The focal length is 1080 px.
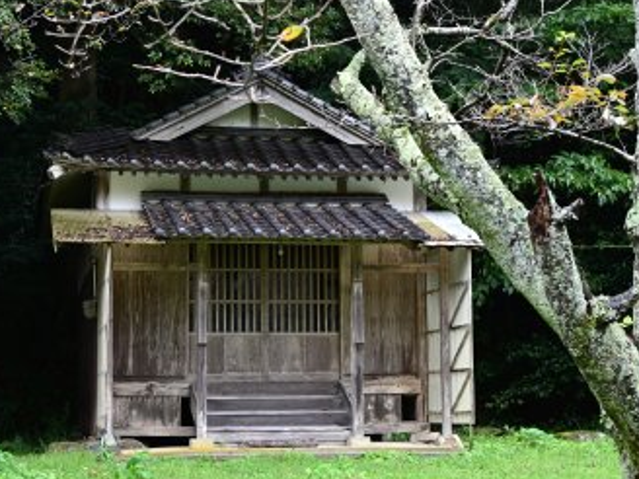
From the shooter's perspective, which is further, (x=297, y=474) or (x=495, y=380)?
(x=495, y=380)

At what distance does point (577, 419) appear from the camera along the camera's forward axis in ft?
58.5

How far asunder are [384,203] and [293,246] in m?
1.38

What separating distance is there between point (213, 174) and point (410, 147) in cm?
767

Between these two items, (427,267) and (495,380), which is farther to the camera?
(495,380)

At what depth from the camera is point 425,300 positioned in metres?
15.0

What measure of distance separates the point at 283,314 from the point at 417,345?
6.45ft

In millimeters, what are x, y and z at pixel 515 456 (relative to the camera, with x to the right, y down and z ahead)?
(2331, 2594, 12976)

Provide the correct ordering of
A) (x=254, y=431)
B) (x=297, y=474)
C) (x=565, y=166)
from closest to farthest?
1. (x=297, y=474)
2. (x=254, y=431)
3. (x=565, y=166)

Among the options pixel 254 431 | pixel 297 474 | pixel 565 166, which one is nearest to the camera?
pixel 297 474

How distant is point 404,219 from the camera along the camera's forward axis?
14.0 meters

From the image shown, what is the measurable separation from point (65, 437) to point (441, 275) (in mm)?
6461

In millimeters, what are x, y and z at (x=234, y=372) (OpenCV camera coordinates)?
(-1122, 1769, 14212)

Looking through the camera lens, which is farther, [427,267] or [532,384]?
[532,384]

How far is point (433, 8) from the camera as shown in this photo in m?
16.5

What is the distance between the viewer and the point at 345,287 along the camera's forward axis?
14.6m

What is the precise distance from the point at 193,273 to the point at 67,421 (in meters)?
4.98

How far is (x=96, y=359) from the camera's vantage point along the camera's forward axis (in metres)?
14.3

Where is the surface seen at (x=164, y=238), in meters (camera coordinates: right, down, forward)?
(-1.78, -0.01, 12.36)

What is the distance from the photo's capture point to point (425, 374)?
48.6 feet

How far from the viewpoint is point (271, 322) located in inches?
569

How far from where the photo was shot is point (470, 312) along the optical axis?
48.5 feet

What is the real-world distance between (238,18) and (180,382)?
4982 millimetres
